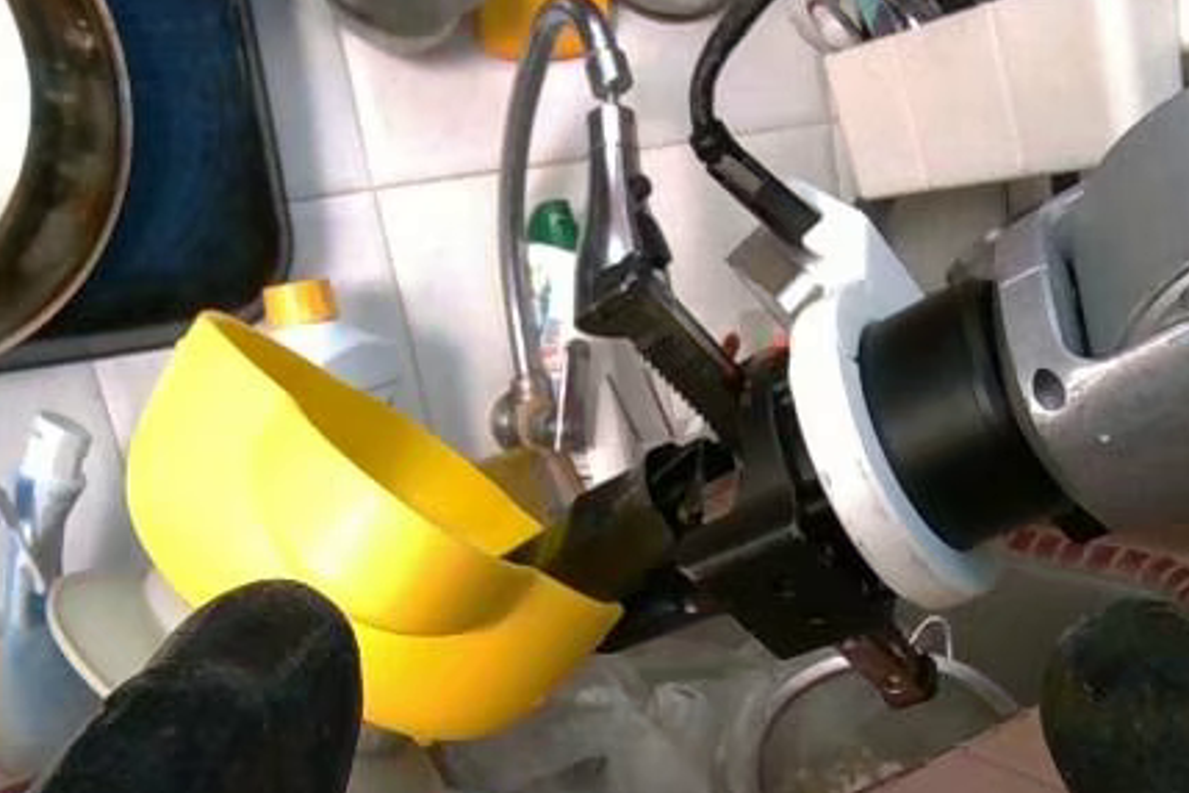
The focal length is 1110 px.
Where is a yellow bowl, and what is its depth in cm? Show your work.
Location: (264, 469)
Endpoints: (145, 410), (558, 681)
Apparent size = sqrt((558 - 145)^2 + (681 - 410)^2) = 494 px
Real size ≈ 10.1 cm
Distance from the camera = focal length * real size / apparent size = 1110 * 10.1 / 494 = 22.7 cm
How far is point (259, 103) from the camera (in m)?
0.64
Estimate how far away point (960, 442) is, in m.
0.20
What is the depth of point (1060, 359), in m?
0.18
